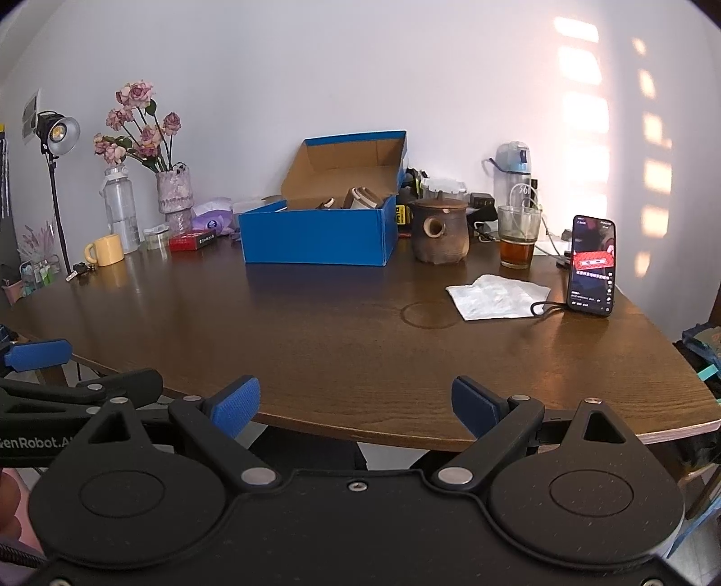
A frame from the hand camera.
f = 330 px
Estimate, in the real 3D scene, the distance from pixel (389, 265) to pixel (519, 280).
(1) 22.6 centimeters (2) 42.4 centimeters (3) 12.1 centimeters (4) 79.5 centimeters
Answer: 1
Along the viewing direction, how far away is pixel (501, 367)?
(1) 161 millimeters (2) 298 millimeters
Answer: 2
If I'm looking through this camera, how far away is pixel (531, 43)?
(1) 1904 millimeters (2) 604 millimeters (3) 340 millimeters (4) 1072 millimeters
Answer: 2
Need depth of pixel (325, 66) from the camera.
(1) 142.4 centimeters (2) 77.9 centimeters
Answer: 2
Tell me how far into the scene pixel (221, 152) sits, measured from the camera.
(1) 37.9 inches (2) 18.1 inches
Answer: 1
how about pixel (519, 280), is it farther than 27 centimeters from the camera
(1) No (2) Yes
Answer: 2
